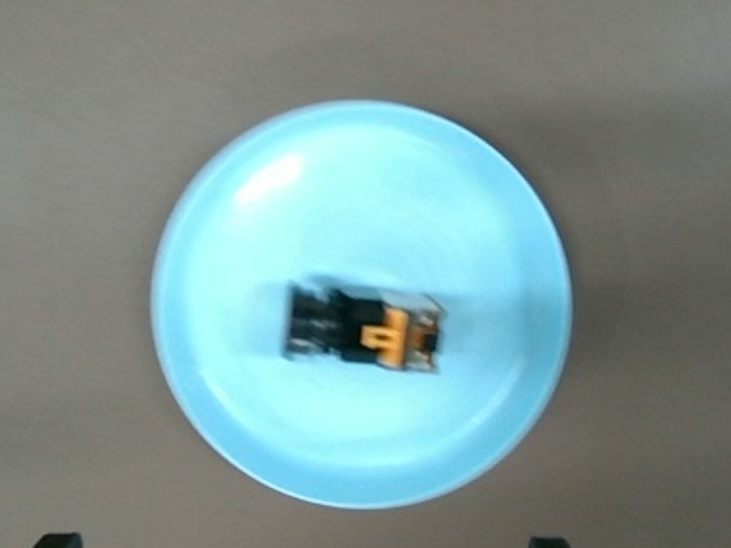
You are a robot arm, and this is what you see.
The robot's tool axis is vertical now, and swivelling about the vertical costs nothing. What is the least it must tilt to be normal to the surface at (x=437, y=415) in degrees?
Roughly 4 degrees
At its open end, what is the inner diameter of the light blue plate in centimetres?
Roughly 18 cm
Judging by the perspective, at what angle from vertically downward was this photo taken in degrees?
Roughly 9 degrees
